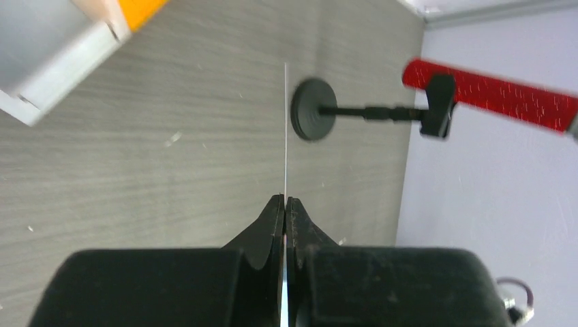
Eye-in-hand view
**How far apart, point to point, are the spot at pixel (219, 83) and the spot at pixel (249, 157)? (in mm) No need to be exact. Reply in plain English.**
The straight-line distance between the spot at pixel (219, 83) and the spot at pixel (249, 157) is 114 millimetres.

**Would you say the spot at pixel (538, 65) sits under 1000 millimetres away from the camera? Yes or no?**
Yes

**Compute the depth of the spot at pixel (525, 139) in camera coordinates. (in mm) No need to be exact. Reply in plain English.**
In this image, the depth of the spot at pixel (525, 139) is roughly 673 millimetres.

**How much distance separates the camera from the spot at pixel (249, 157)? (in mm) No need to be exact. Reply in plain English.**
The camera sees the spot at pixel (249, 157) at a depth of 440 millimetres.

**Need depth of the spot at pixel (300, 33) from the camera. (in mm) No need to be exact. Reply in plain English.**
The distance from the camera to the spot at pixel (300, 33) is 476 millimetres.

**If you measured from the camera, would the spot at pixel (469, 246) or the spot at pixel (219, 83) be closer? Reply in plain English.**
Comparing the spot at pixel (469, 246) with the spot at pixel (219, 83), the nearer to the camera is the spot at pixel (219, 83).

